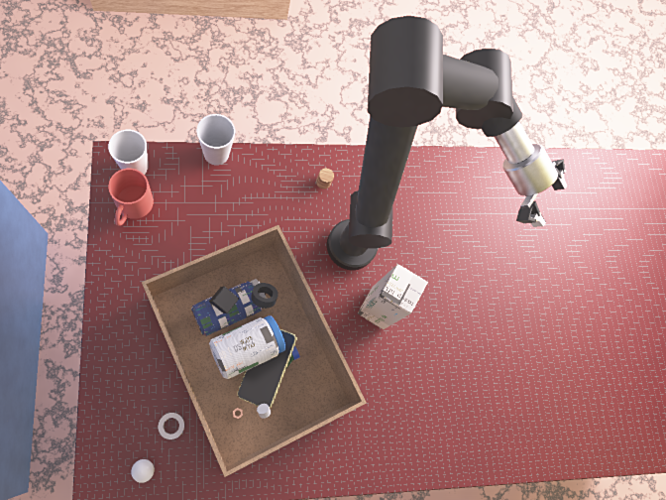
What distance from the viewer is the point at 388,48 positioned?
66.3 centimetres

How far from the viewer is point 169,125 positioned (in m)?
2.106

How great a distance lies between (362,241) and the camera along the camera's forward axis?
1.152m

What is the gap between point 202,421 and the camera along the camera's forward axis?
105.6cm

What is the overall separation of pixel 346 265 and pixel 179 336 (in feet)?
1.299

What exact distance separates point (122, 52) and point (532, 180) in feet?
5.759

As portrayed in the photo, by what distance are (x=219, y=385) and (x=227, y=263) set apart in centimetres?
26.3

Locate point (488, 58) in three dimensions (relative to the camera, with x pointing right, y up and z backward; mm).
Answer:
(243, 301, -916)

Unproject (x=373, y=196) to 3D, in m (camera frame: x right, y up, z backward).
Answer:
(0.067, 0.089, -0.974)

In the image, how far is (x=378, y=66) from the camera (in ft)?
2.185

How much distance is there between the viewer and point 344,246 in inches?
50.24

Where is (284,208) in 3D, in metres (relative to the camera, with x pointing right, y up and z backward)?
(-0.113, 0.096, -1.338)

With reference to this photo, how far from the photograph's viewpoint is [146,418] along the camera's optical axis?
114.9 centimetres

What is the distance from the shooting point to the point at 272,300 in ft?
3.801

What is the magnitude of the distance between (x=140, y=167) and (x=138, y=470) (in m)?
0.626

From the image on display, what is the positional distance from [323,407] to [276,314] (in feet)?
0.726

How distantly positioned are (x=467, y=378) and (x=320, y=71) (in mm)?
1450

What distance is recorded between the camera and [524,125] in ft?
7.868
